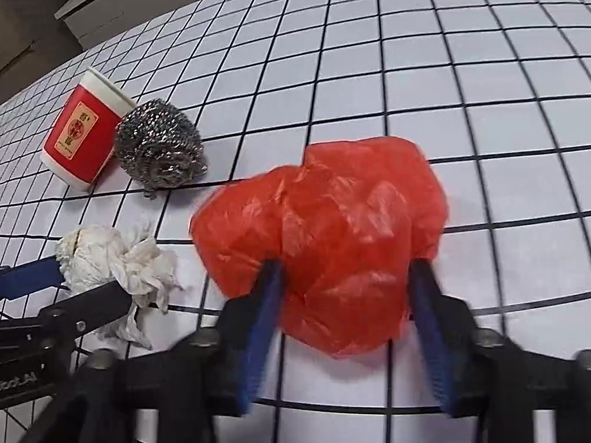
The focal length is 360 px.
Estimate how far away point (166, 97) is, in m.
0.279
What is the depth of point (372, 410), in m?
0.117
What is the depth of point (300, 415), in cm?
12.0
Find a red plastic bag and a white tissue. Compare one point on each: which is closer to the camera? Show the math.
Red plastic bag: pixel (347, 216), depth ≈ 10.3 cm
White tissue: pixel (95, 256), depth ≈ 15.0 cm
Comparison: 10.3 < 15.0
Closer: red plastic bag
